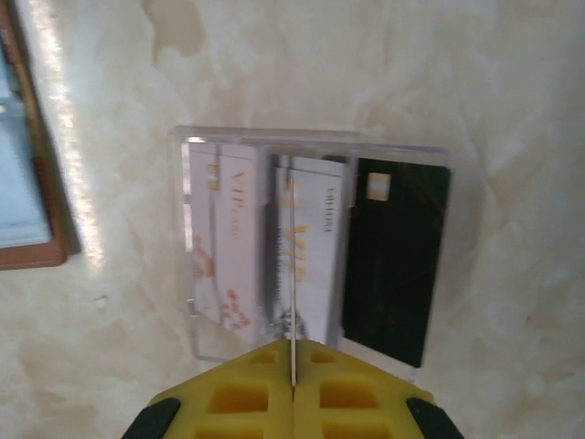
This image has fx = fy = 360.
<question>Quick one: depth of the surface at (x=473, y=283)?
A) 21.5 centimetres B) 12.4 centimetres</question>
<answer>A</answer>
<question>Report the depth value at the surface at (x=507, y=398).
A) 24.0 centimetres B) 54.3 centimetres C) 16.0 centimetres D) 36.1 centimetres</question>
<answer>A</answer>
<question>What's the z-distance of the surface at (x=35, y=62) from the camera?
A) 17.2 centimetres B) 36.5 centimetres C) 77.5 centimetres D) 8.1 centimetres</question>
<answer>A</answer>
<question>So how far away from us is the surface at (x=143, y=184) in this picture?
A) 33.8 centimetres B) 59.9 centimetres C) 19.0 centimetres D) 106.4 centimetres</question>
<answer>C</answer>
